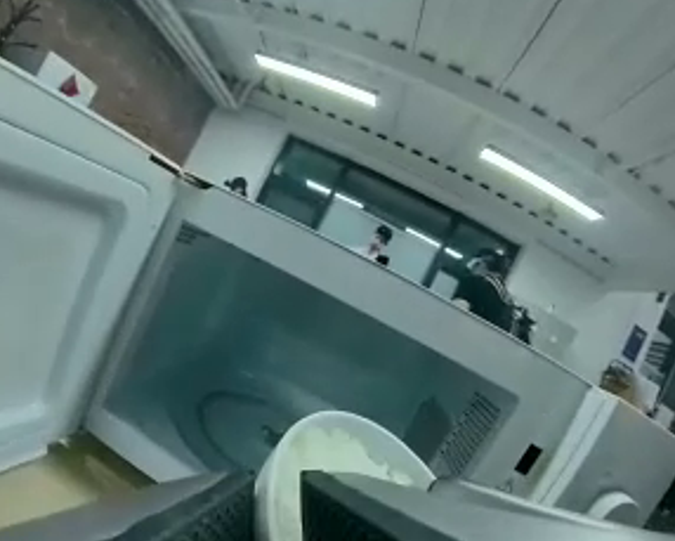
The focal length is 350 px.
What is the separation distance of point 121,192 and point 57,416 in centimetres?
18.5

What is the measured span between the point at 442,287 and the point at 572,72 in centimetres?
308.9

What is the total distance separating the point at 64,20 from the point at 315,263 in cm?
334.5

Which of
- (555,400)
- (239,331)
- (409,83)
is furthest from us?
(409,83)

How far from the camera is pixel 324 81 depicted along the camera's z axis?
2963mm

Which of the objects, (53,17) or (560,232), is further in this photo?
(560,232)

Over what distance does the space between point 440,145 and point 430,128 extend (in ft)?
1.071

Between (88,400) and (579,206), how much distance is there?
355.5cm

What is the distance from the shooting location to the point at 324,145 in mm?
4697

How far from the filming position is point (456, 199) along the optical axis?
468.0 cm

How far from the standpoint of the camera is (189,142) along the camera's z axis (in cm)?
458.2

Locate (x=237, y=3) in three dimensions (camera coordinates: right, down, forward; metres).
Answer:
(-0.801, -2.404, 2.716)

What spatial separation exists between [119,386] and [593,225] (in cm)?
466.9

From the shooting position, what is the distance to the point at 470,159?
393.9cm

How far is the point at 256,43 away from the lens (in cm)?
340.0

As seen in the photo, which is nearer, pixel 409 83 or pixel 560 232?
pixel 409 83

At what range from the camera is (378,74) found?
3187 mm

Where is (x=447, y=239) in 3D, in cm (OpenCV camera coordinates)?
(145.8, -41.2, 475.2)

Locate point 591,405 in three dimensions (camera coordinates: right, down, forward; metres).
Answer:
(0.179, 0.089, 0.218)

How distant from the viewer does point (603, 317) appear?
425.2 centimetres

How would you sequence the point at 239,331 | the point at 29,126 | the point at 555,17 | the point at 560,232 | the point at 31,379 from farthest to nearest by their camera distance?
the point at 560,232
the point at 555,17
the point at 239,331
the point at 31,379
the point at 29,126

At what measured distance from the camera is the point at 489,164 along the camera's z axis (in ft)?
12.525

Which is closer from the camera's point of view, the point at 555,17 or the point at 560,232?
the point at 555,17
